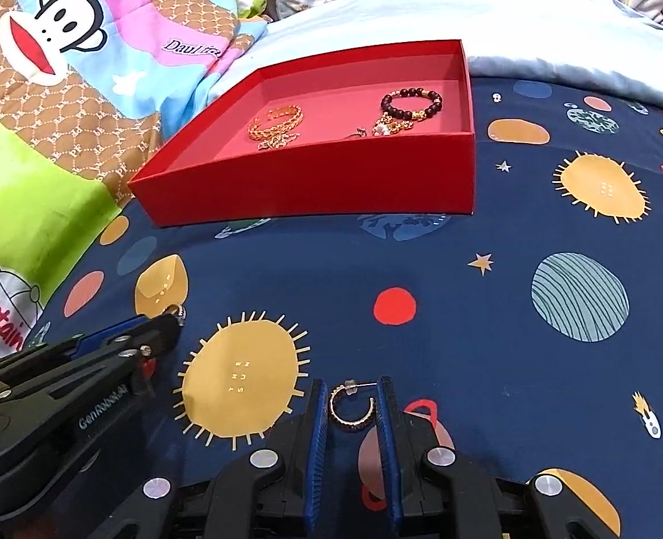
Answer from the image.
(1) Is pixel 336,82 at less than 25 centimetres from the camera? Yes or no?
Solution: No.
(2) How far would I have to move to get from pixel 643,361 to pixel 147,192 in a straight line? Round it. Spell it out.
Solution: Thirty-one centimetres.
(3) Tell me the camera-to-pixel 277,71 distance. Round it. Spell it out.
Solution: Thirty-seven centimetres.
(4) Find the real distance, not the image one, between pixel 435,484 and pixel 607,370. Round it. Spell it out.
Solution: Ten centimetres.
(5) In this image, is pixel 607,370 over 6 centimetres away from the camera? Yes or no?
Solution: Yes.
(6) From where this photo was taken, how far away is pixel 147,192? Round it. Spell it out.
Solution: Twenty-three centimetres.
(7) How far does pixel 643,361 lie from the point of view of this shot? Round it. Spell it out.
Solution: Ten centimetres.
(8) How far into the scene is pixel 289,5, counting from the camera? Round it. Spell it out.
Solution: Ninety-four centimetres.
